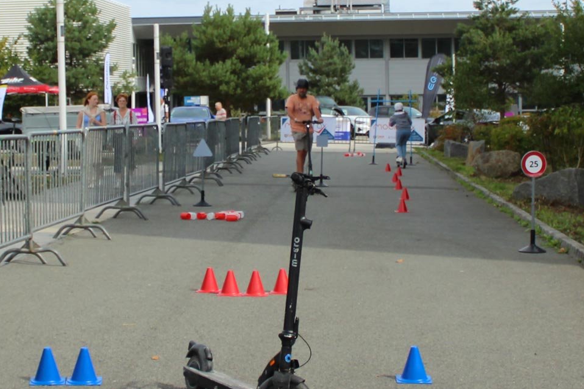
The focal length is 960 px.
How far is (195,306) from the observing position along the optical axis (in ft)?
26.9

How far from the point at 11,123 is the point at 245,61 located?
59.9 feet

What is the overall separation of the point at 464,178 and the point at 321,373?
1641 centimetres

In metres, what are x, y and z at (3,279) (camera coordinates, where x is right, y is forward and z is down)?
(-2.83, 9.37, 0.83)

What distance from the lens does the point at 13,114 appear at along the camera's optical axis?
149 feet

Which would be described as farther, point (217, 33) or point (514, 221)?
point (217, 33)

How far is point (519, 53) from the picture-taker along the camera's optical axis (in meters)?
32.8

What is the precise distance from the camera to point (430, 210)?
635 inches

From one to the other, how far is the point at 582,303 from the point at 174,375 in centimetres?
411

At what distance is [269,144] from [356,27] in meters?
36.5

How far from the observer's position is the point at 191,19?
71676mm

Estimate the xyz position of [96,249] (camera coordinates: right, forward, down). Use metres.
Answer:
(-2.33, 11.40, 0.66)

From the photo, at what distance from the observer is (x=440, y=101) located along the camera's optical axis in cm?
7287

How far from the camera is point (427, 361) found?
21.3ft

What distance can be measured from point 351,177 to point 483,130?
540 centimetres

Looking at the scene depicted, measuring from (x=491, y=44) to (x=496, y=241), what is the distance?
21262 mm

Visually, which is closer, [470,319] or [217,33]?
[470,319]

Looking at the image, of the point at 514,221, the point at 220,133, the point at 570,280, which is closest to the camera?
the point at 570,280

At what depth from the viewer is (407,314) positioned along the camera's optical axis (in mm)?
8004

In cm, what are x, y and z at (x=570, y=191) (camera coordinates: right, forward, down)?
(434, 1513, -5)

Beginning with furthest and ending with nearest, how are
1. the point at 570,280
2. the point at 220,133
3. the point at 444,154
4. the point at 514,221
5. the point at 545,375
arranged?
the point at 444,154
the point at 220,133
the point at 514,221
the point at 570,280
the point at 545,375

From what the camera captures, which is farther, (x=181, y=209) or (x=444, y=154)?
(x=444, y=154)

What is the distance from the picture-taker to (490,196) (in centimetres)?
1776
